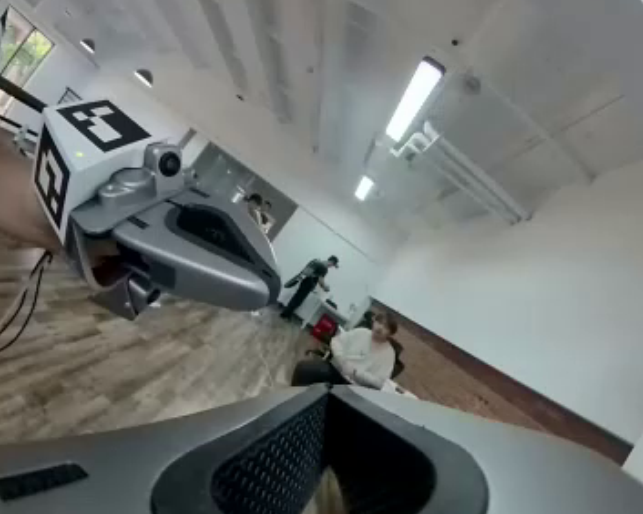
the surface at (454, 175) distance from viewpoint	2.4 m.
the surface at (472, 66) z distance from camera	1.5 m.
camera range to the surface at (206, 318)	3.1 m.
